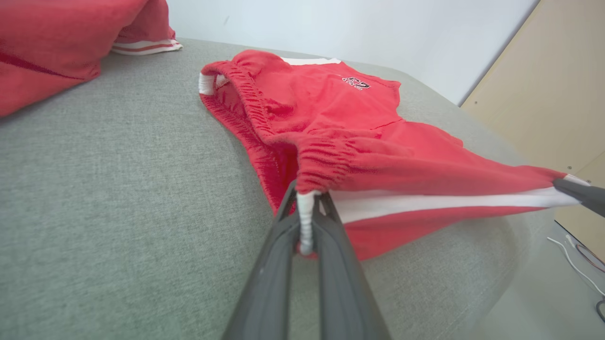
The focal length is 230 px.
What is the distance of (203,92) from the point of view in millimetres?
210

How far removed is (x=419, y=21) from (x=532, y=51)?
2.160ft

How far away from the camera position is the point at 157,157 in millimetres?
161

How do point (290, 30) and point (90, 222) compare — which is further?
point (290, 30)

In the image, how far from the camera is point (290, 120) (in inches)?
8.42

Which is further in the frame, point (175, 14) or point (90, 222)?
point (175, 14)

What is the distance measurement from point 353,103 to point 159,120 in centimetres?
20.9

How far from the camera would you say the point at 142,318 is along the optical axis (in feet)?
0.341

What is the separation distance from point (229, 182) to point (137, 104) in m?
0.110

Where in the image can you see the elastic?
(306, 207)

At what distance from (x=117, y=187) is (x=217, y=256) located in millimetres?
77

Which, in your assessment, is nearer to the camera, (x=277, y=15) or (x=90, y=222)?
(x=90, y=222)

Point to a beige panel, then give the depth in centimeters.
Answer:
(543,93), 94.9 centimeters

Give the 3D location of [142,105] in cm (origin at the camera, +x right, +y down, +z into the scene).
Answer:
(-13.7, -6.4, 19.0)

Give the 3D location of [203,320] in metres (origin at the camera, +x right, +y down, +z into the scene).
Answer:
(-0.049, 0.070, 0.111)

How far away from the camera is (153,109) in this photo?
191 mm

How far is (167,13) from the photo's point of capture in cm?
22.5

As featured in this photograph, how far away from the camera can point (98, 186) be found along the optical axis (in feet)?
0.444

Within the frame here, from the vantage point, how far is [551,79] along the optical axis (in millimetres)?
917

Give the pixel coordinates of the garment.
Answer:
(426, 201)
